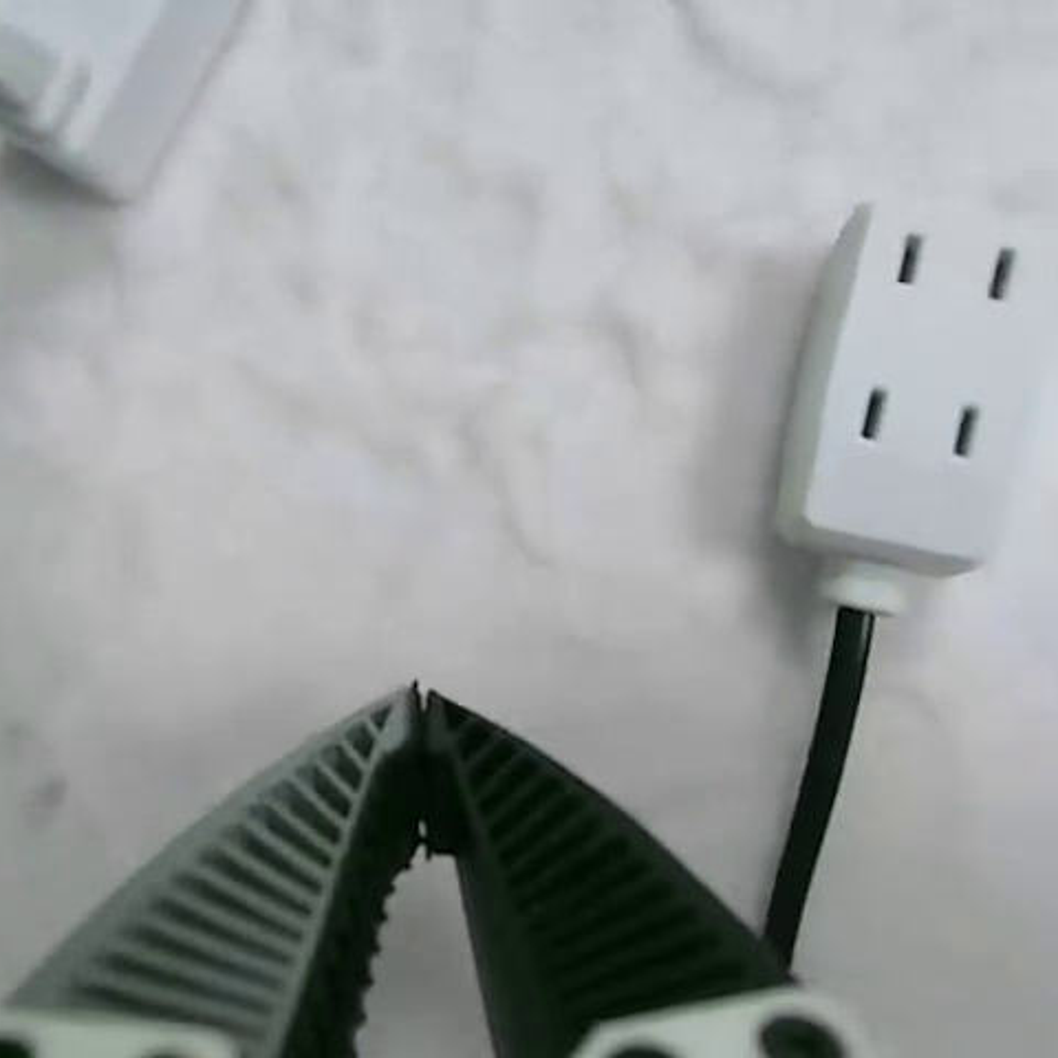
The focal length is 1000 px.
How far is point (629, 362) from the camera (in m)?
0.139
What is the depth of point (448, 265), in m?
0.143
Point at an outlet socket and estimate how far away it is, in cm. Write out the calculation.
Pixel: (902, 397)
Endpoints: (880, 565), (938, 235)
Span in pixels = sqrt((938 - 880)^2 + (565 - 235)^2) = 335 px
Physical span ≈ 4.0 cm
Depth = focal length * physical span / span in pixels = 1000 * 4.0 / 335 = 11.9 cm
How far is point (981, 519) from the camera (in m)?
0.117
